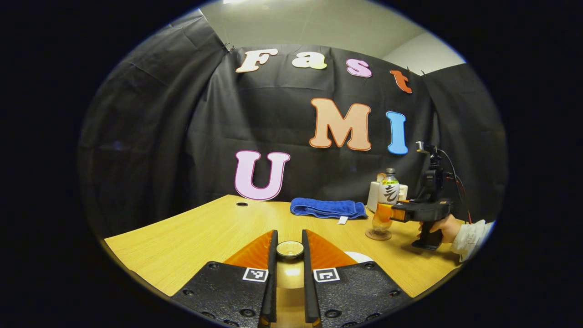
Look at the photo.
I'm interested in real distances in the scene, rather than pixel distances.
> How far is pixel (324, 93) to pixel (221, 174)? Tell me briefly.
Just about 78.8cm.
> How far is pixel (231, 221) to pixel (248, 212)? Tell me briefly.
Just about 11.8cm.
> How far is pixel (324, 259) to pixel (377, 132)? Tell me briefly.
Just about 84.4cm.
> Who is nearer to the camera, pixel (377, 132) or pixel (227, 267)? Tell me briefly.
pixel (227, 267)
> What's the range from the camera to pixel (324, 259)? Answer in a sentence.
The camera is 9.1cm from pixel (324, 259).
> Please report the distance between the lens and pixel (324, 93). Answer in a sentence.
It's roughly 74.6cm from the lens.
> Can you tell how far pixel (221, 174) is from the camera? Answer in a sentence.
It's roughly 71.8cm from the lens.
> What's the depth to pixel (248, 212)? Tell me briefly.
51.2cm, roughly.
